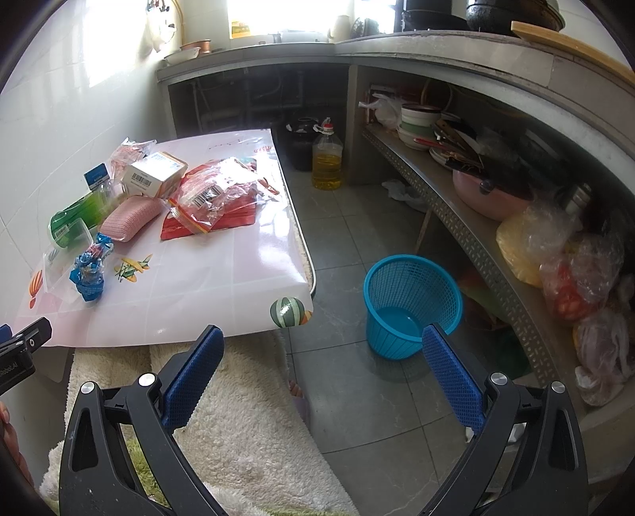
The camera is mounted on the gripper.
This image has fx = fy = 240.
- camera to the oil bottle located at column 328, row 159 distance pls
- 1126 mm
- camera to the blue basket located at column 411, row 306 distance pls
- 694 mm
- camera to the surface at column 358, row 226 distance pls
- 1010 mm
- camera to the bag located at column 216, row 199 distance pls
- 280 mm
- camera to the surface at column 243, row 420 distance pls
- 160 mm
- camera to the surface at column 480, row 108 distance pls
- 740 mm
